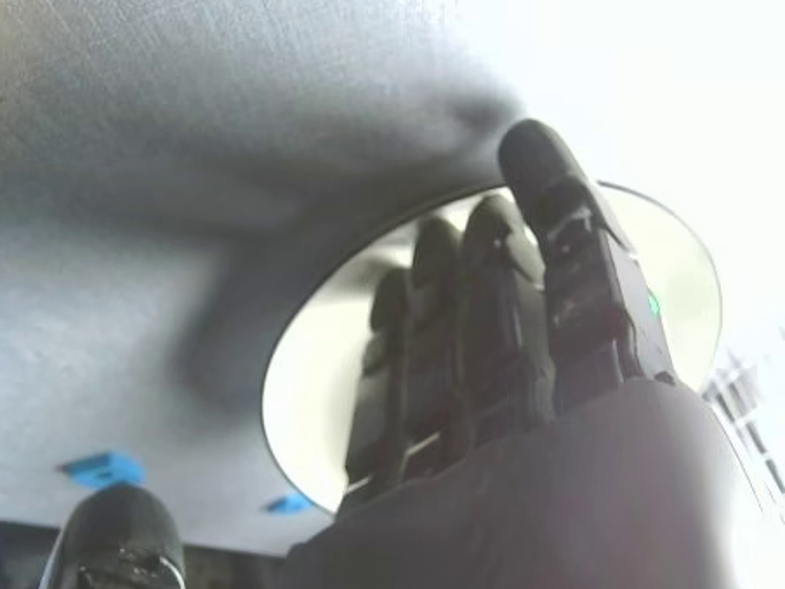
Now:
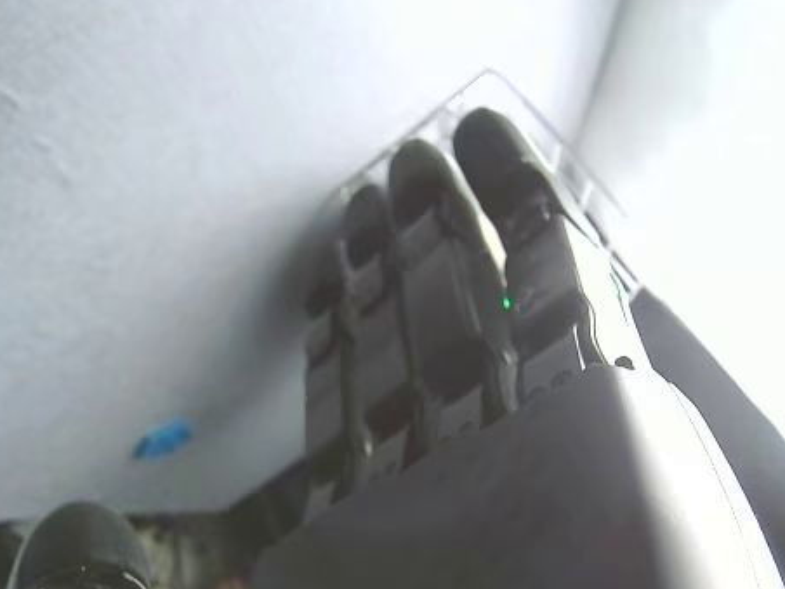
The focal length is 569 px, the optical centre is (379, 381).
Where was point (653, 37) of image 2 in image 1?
out of view
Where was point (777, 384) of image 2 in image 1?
out of view
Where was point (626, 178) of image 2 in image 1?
out of view
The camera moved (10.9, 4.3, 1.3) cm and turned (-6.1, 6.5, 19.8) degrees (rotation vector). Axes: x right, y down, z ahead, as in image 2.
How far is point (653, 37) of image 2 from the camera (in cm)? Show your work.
In image 1: out of view, so can't triangulate
Estimated depth ≈ 39.7 cm
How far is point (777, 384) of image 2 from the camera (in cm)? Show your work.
In image 1: out of view, so can't triangulate
Estimated depth ≈ 54.4 cm
